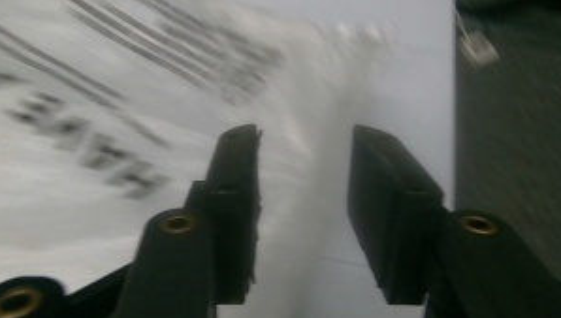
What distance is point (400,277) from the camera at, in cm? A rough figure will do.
8cm
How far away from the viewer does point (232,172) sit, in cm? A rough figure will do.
8cm
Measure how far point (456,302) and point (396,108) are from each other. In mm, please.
155mm
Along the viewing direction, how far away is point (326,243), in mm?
175mm
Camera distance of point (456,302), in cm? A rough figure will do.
6cm
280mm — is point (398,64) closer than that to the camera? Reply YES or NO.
YES
